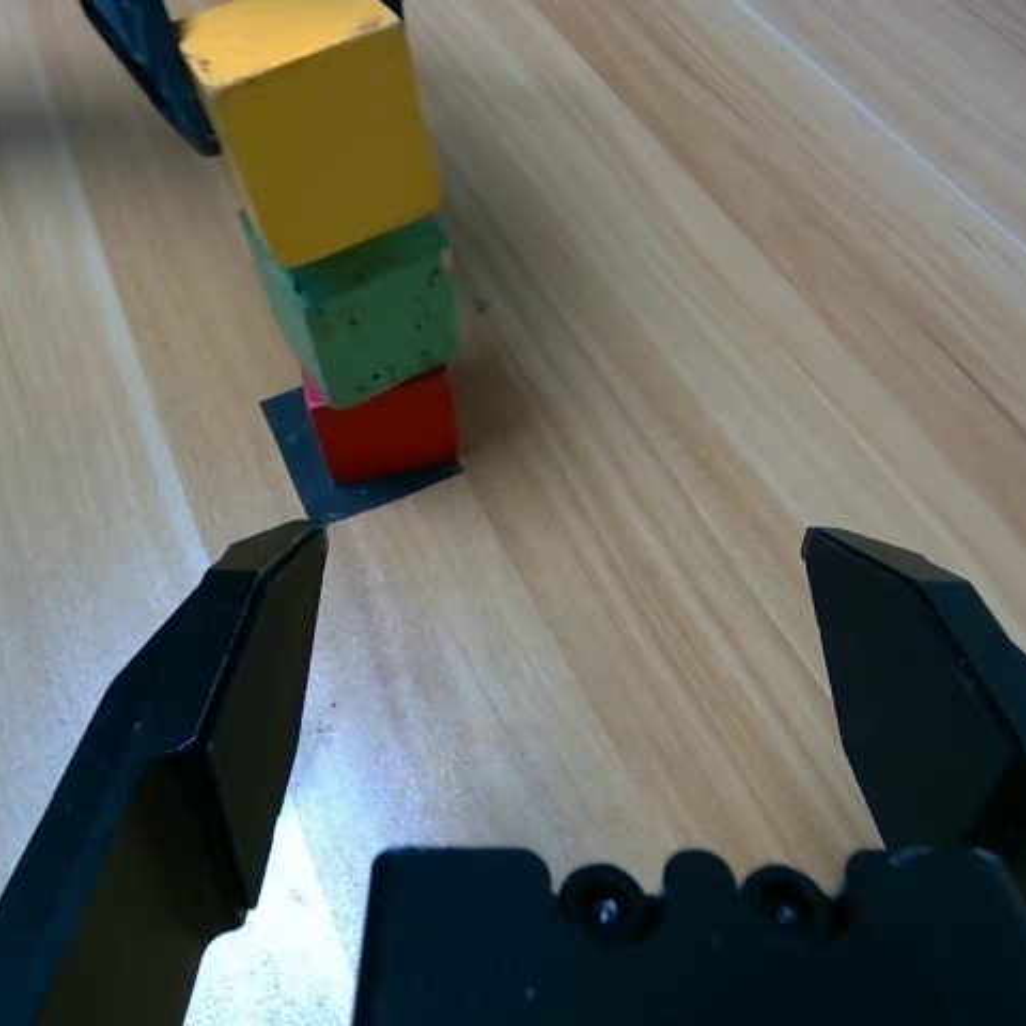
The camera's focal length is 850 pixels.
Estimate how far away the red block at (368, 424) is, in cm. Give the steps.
Real size ~ 3.9 cm
Edge pixels: (317, 430), (455, 416)
Size in the image = sqrt((455 - 317)**2 + (430 - 416)**2) = 139 px
Distance = focal length * real size / size in the image = 850 * 3.9 / 139 = 23.8 cm
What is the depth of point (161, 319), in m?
0.293
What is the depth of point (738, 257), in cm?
29.9
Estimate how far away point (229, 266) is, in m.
0.307
